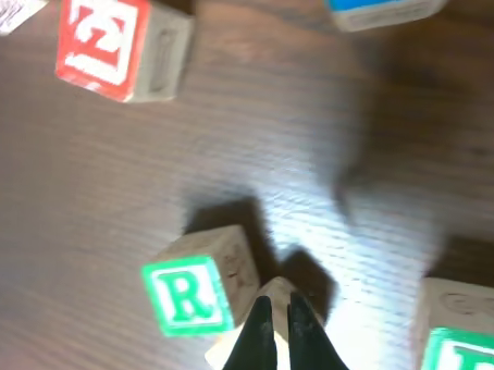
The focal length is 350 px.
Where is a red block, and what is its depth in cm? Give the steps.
Position in the image: (105, 39)
Opposite edges: (59, 43), (186, 56)
Size in the image = √((186 − 59)² + (56 − 43)²) = 128 px
True size ≈ 4.1 cm
Distance = focal length × true size ÷ size in the image = 350 × 4.1 ÷ 128 = 11.2 cm
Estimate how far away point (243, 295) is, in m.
0.132
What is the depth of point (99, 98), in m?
0.148
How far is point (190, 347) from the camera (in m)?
0.169
